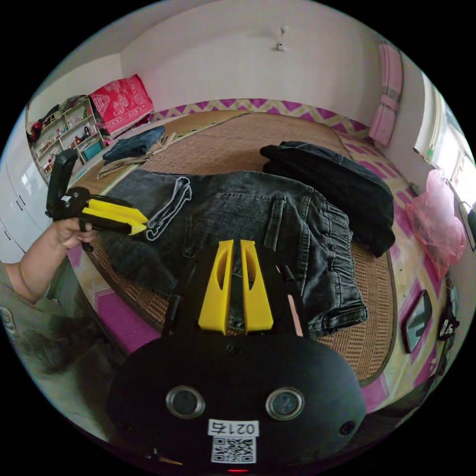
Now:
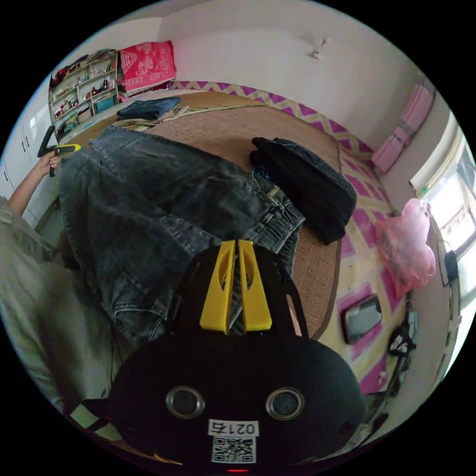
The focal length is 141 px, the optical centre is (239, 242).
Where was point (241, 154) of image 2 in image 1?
[253, 171]
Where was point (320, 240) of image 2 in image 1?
[371, 253]
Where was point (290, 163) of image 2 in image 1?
[315, 169]
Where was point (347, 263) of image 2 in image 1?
[397, 267]
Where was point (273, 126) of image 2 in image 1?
[267, 130]
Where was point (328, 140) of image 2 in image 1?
[323, 128]
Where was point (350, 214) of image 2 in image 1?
[392, 212]
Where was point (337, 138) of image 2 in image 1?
[330, 124]
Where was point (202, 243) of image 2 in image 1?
hidden
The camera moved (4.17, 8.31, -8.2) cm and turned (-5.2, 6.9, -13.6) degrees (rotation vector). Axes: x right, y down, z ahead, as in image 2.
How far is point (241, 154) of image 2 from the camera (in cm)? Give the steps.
Same point in image 1: (253, 171)
Lens distortion: too large to triangulate
Depth by eye ≈ 52.1 cm
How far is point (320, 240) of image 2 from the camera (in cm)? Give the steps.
Same point in image 1: (371, 253)
Lens distortion: too large to triangulate
Depth by eye ≈ 39.3 cm
